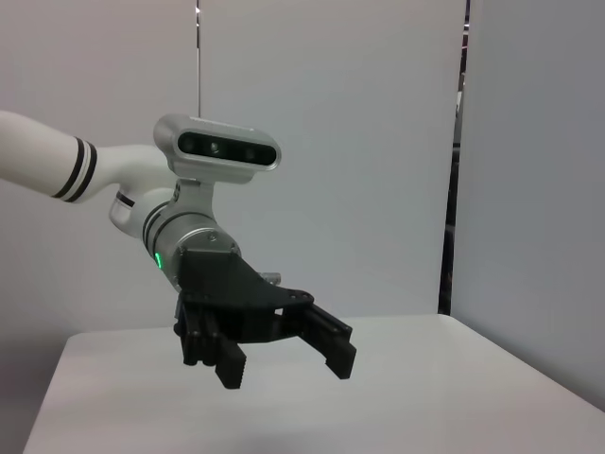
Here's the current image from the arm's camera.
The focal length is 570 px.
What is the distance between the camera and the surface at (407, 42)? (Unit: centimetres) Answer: 85.7 centimeters.
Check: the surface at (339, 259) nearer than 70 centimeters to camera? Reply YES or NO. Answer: NO.
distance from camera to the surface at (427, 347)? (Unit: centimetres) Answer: 81.6 centimeters.
